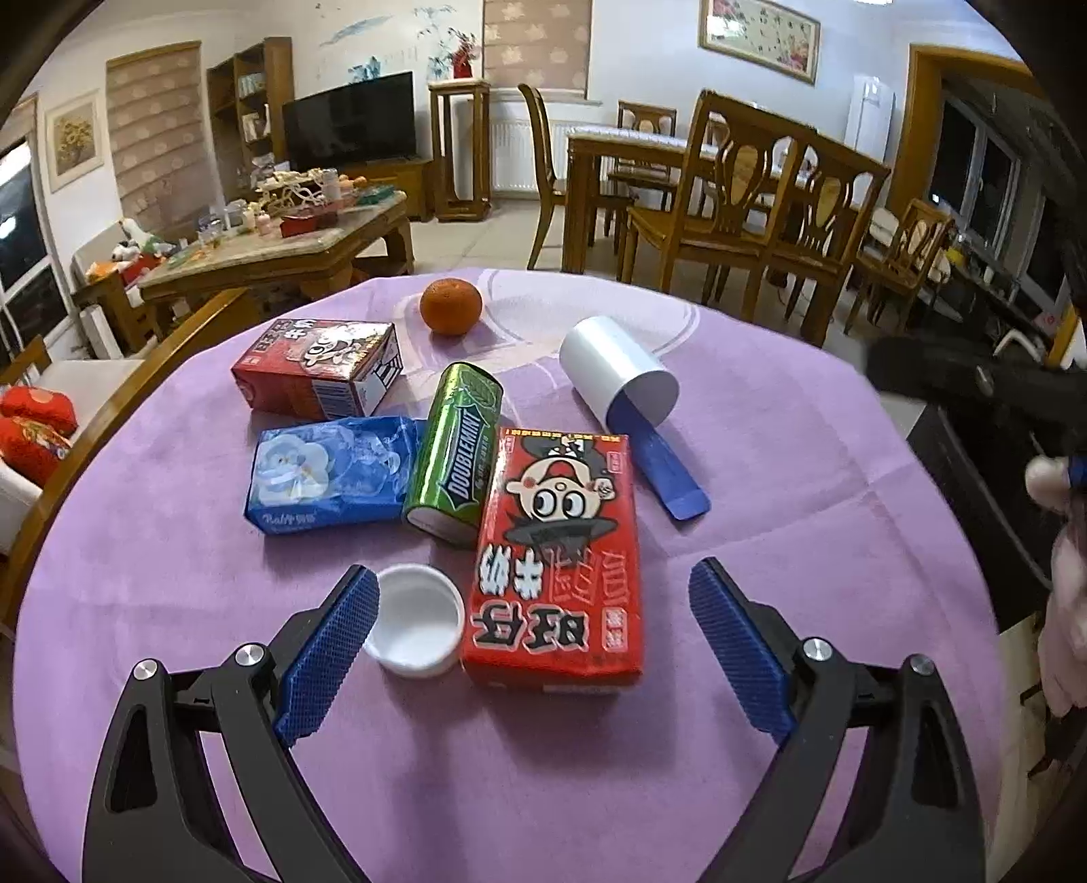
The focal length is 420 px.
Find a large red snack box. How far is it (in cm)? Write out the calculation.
Location: (560, 556)
Edge pixels: (478, 554), (639, 566)
Apparent size = √((639 − 478)² + (566 − 554)²) = 161 px
Real size ≈ 4.5 cm
Depth = focal length × real size ÷ apparent size = 420 × 4.5 ÷ 161 = 11.7 cm
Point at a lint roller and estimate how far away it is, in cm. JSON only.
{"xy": [622, 380], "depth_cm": 17.0}
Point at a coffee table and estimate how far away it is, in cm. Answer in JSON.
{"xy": [284, 252], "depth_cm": 122.9}
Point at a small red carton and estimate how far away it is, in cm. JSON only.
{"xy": [316, 371], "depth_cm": 17.4}
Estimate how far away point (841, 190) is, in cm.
103.4
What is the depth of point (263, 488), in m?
0.14
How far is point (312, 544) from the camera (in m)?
0.15
